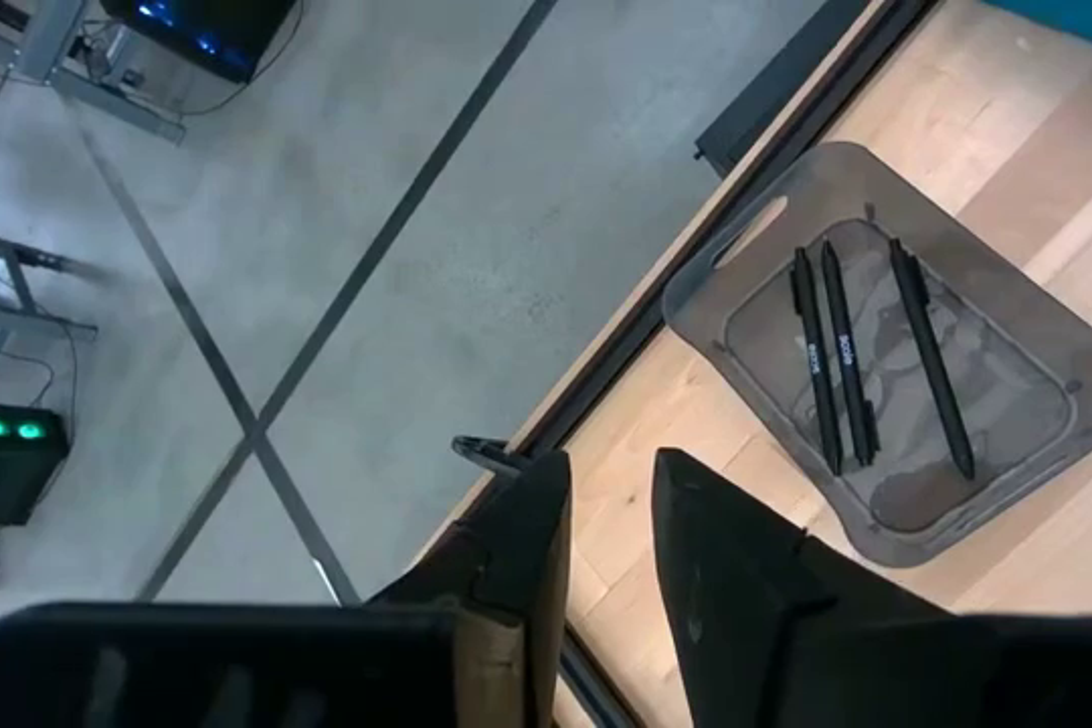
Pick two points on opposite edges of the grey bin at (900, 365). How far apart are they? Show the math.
True size: about 15.9 cm
Edge pixels: (778, 444), (1001, 257)
Size in pixels = sqrt((1001 - 778)^2 + (444 - 257)^2) = 291 px
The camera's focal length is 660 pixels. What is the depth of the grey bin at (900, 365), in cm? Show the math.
Distance = focal length * true size / size in pixels = 660 * 15.9 / 291 = 36.1 cm
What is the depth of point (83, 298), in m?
2.836
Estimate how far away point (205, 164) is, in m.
2.505
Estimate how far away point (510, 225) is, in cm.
168.0
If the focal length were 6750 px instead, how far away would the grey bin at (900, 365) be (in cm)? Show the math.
Distance = focal length * true size / size in pixels = 6750 * 15.9 / 291 = 368.8 cm
